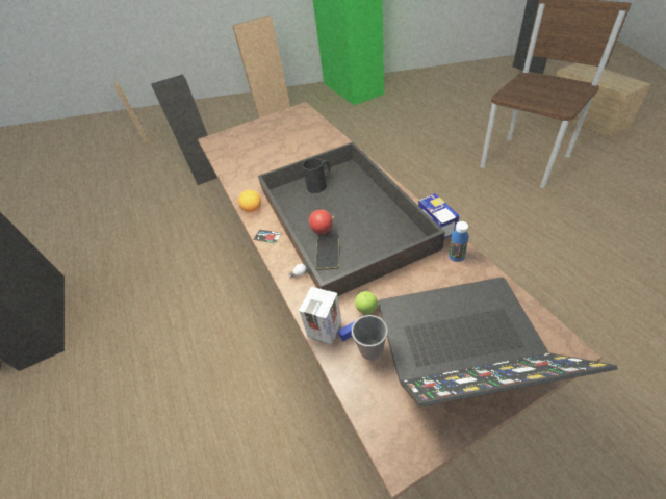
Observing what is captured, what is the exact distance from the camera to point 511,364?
2.753 ft

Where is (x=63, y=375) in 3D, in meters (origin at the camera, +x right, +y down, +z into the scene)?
(-1.244, 0.585, 1.758)

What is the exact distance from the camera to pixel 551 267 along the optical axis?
6.080 feet

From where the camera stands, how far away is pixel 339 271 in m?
1.147

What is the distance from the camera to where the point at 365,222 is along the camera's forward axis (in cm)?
128.0

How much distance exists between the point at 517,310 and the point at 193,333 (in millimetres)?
1457

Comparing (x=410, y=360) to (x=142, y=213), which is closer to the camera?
(x=410, y=360)

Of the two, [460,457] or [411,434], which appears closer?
[411,434]

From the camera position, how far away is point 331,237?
4.069 feet

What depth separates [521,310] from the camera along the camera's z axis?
3.200 feet

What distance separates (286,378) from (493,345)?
3.175 ft

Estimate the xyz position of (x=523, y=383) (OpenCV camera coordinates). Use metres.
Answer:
(0.337, 0.236, 0.671)

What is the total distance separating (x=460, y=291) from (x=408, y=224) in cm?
31.0

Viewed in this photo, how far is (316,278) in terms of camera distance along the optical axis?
3.434 ft

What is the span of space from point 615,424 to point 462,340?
90.0cm

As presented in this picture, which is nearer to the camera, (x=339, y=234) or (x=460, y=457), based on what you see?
(x=339, y=234)

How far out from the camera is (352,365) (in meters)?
0.939
